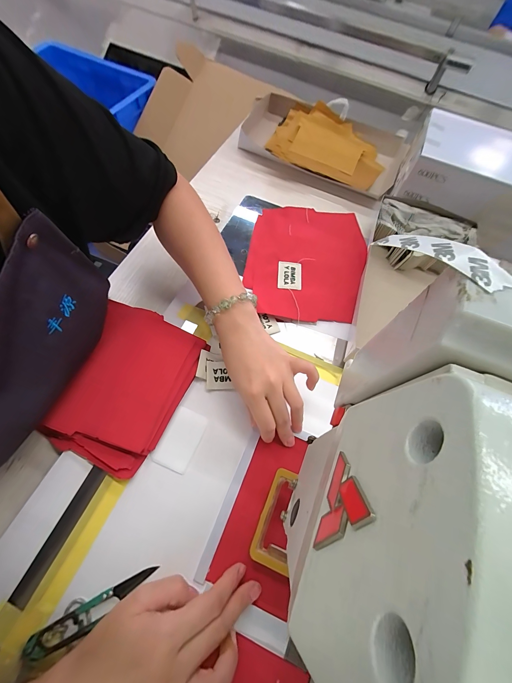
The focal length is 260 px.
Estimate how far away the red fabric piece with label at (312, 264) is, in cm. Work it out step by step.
Opposite edges: (245, 263), (366, 263)
True span ≈ 18.7 cm
Span in pixels = 366 − 245 = 121 px
Distance from the camera = focal length × true span ÷ span in pixels = 260 × 18.7 ÷ 121 = 40.2 cm
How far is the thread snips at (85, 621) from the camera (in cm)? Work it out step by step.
Opposite edges: (20, 657), (159, 567)
True span ≈ 14.3 cm
Span in pixels = √((159 − 20)² + (657 − 567)²) = 166 px
Distance from the camera = focal length × true span ÷ span in pixels = 260 × 14.3 ÷ 166 = 22.4 cm
